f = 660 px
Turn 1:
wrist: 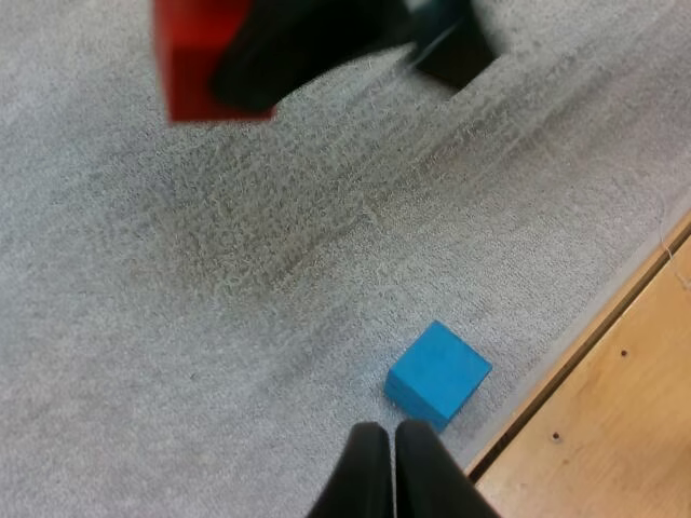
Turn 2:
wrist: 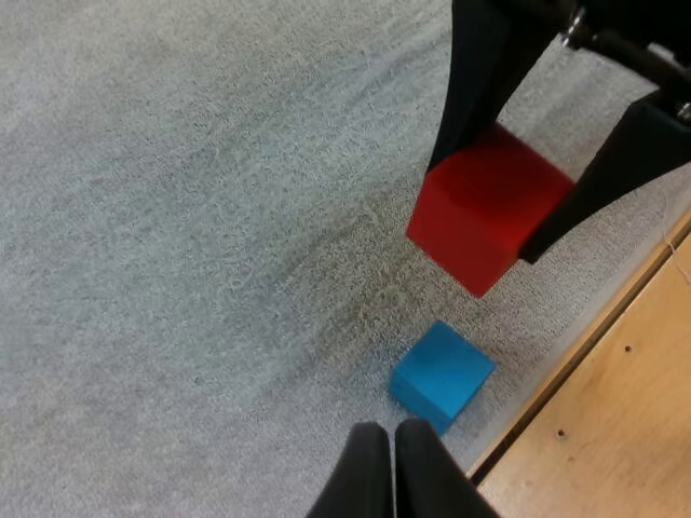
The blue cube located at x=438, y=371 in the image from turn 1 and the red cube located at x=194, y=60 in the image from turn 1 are 7.7 inches apart.
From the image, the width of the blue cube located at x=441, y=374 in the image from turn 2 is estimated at 1.6 inches.
